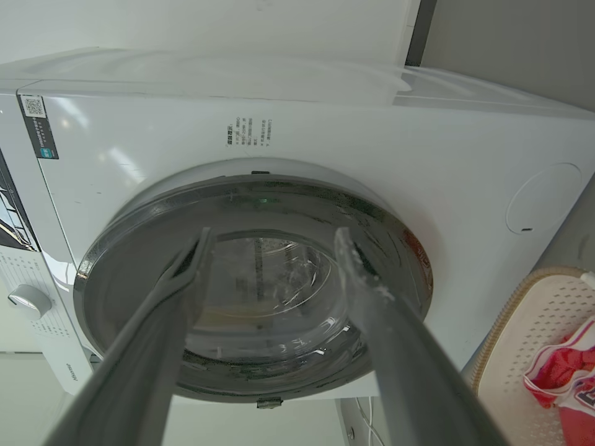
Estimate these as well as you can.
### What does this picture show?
It shows a gripper's two open fingers in front of the round door of a white front-loading washing machine, with a basket of red and white fabric off to the side.

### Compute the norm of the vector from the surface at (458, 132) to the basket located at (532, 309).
roughly 26.2 cm

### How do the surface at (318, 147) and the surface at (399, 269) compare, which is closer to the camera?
The surface at (318, 147), by the look of it.

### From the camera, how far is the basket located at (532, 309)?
Around 43.2 cm.

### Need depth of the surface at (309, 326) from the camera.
55.7 cm from the camera.

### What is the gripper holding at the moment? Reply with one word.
Nothing

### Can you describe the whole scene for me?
A white front-loading washing machine with a round, dark-rimmed glass door fills most of the view, and it appears turned on its side because of the camera angle. Two blurry gripper fingers reach in from the bottom edge in front of the door. At the lower right is part of a light-coloured basket with small holes, holding some red and white fabric.

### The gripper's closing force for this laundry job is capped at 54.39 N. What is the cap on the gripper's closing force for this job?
54.39 N

